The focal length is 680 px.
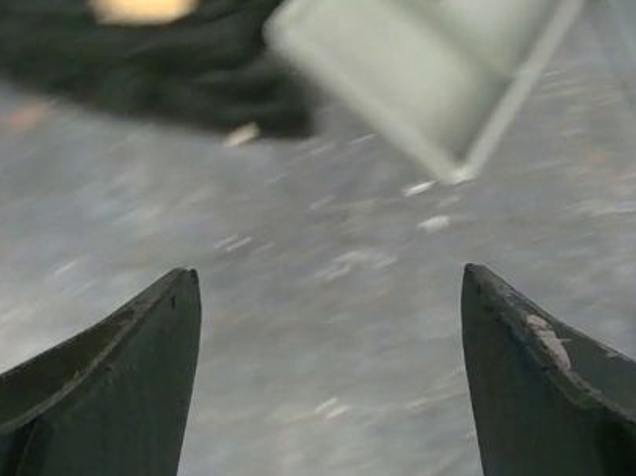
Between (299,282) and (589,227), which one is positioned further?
(589,227)

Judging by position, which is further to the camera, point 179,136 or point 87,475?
point 179,136

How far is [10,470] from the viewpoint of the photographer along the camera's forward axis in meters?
0.064

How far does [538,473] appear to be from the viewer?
0.303 ft

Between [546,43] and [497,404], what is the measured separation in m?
0.364

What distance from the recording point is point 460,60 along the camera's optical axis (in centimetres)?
43.9

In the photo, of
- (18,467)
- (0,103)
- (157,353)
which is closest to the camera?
(18,467)

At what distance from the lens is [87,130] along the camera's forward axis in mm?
374

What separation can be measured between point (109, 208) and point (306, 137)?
12.0 centimetres

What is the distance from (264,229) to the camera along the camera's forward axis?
0.396 m

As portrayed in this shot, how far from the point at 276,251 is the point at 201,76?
4.28 inches

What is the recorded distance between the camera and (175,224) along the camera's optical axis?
0.383 m

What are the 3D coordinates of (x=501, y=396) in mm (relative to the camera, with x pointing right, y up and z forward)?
(30, -26, 111)

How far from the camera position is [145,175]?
381 millimetres

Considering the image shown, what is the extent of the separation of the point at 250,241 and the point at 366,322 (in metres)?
0.084

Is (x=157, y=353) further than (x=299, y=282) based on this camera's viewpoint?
No

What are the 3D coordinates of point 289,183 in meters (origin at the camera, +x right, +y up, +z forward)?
(-0.017, 0.032, 0.403)

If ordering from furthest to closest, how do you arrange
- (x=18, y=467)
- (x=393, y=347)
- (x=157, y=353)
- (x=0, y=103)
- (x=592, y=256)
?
(x=592, y=256)
(x=393, y=347)
(x=0, y=103)
(x=157, y=353)
(x=18, y=467)

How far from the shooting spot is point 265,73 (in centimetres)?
39.5

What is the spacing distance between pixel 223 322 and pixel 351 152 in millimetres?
127

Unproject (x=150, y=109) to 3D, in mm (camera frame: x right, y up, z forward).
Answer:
(-93, 72, 378)

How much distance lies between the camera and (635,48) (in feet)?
1.532

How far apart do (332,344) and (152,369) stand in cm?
29.5
